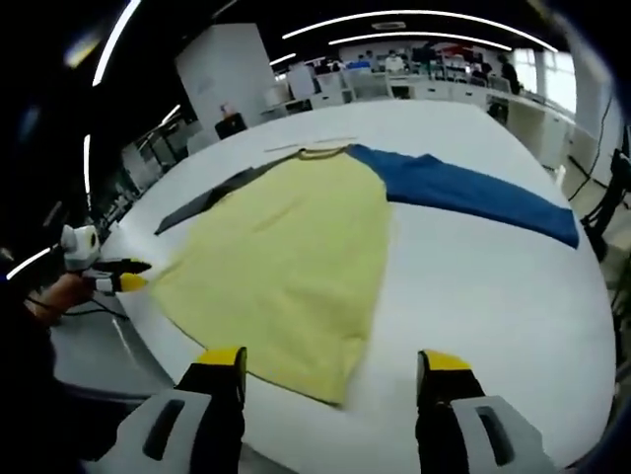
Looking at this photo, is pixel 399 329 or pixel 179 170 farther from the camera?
pixel 179 170

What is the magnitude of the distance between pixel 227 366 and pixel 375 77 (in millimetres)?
2437

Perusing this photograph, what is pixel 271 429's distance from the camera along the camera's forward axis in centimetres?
12.5

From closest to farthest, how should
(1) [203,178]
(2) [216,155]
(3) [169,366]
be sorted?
(3) [169,366] → (1) [203,178] → (2) [216,155]

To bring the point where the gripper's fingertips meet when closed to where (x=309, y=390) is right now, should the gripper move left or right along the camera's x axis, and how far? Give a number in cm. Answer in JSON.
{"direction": "left", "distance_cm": 2.6}

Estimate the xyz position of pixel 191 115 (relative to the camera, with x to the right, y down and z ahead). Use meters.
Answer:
(-2.237, -2.289, 2.359)

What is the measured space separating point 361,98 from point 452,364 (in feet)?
8.07

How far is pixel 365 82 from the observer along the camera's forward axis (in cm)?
163.6

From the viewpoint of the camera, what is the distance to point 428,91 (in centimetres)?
146.6

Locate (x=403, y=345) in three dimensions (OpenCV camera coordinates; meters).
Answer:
(0.061, 0.073, 0.147)

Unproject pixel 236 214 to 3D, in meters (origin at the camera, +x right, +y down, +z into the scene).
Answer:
(-0.156, -0.066, 0.332)

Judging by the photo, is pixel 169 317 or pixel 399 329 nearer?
pixel 399 329

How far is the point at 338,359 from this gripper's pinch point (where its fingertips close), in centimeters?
3.9

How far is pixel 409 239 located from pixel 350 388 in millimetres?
153

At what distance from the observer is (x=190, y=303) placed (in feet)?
0.78

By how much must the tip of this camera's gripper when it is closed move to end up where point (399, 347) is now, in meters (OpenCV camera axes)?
(0.046, 0.019, 0.019)

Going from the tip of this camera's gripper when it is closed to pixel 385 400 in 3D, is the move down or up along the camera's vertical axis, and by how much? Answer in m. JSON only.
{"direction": "down", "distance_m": 0.054}

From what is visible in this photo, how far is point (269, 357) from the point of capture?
168 millimetres

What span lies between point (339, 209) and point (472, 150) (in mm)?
304

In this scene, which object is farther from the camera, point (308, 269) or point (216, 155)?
point (216, 155)

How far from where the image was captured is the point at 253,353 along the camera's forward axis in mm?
175

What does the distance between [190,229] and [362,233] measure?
35.5cm

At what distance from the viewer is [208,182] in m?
0.55

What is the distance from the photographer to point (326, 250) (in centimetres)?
22.7

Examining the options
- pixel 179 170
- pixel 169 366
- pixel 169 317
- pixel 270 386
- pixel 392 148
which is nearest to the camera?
pixel 270 386

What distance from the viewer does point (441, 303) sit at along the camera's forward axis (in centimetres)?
15.7

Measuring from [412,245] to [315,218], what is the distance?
0.412ft
